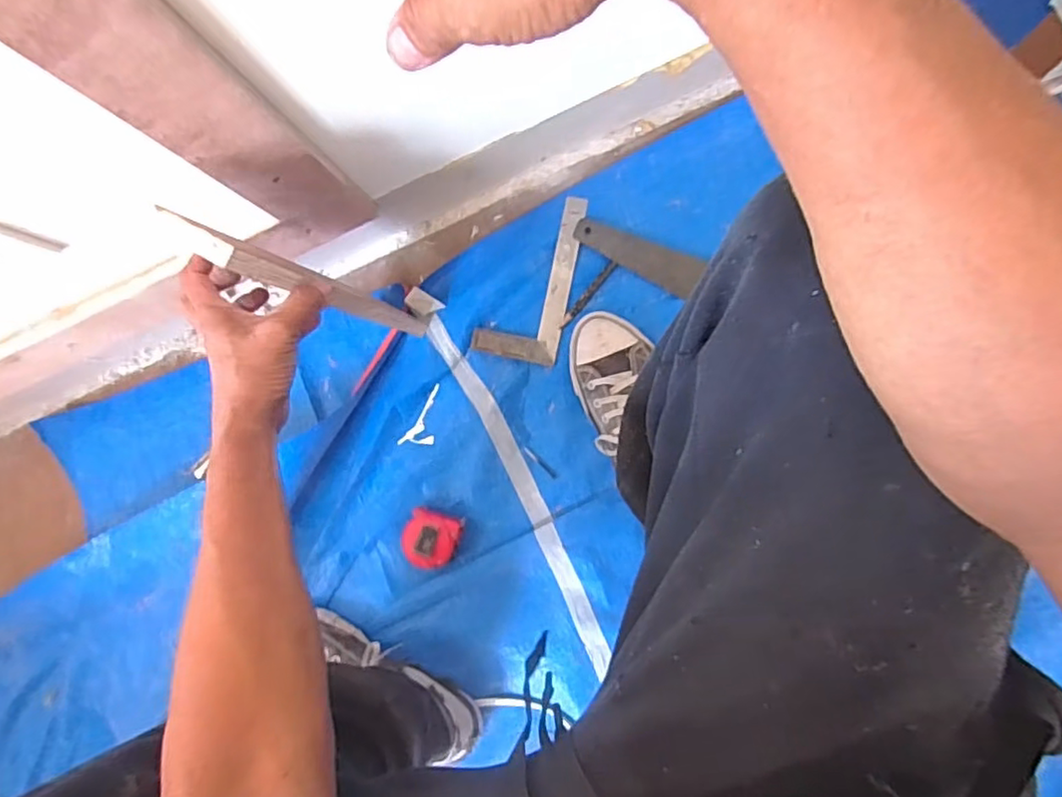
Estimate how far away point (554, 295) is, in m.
0.750
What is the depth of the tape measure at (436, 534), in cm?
73.4
